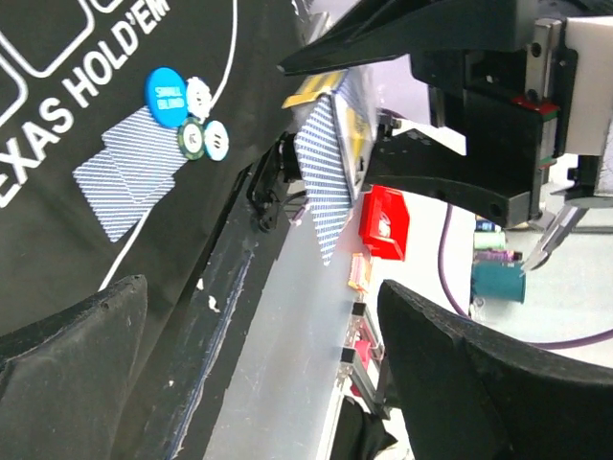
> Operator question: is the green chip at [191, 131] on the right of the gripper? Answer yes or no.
no
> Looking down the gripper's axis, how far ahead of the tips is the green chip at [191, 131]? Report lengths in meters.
Roughly 0.240 meters.
